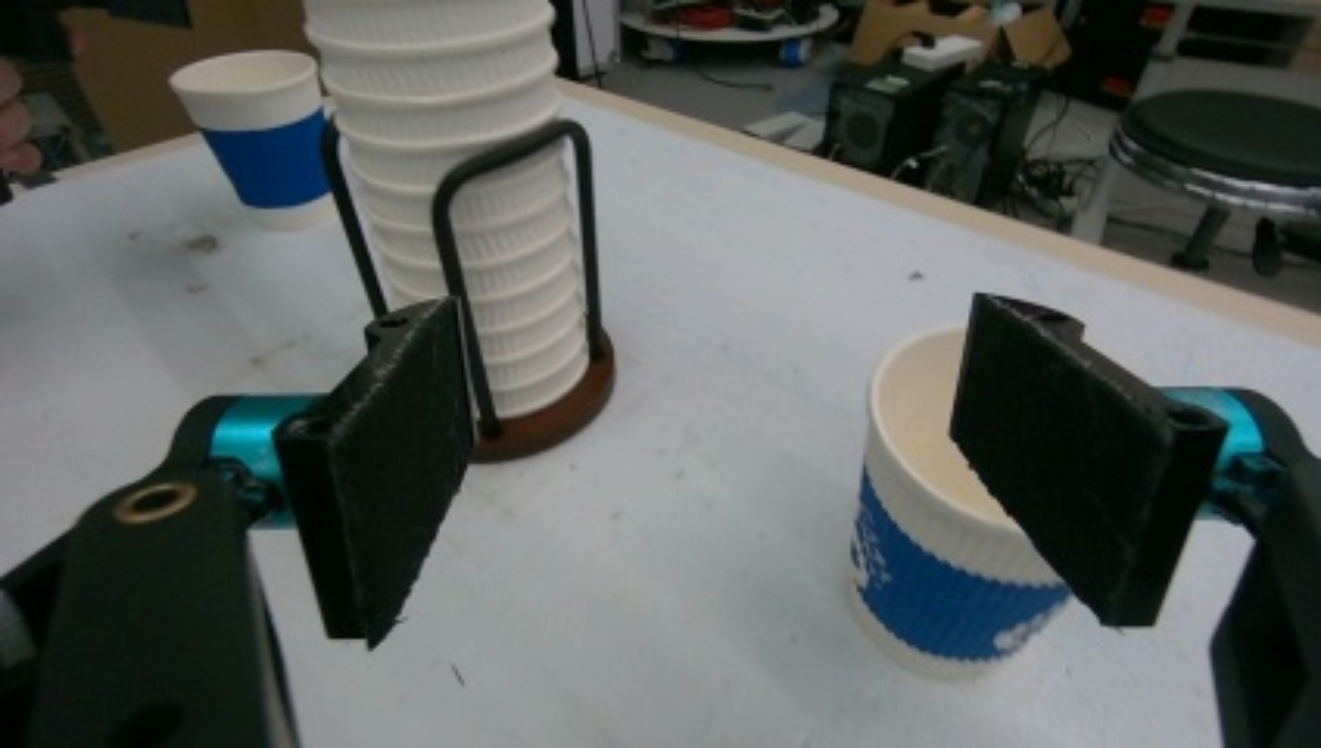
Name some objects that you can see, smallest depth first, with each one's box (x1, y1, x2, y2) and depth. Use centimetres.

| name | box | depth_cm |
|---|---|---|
| white blue paper cup | [851, 330, 1069, 676] | 17.9 |
| white paper cup stack | [305, 0, 589, 418] | 20.0 |
| black wire cup holder | [321, 118, 617, 461] | 28.0 |
| white blue paper cup | [168, 50, 333, 231] | 39.2 |
| black round stool | [1109, 90, 1321, 271] | 82.2 |
| black computer case | [819, 59, 963, 187] | 153.5 |
| black computer case | [922, 62, 1047, 206] | 156.8 |
| cardboard box | [62, 0, 312, 150] | 159.9 |

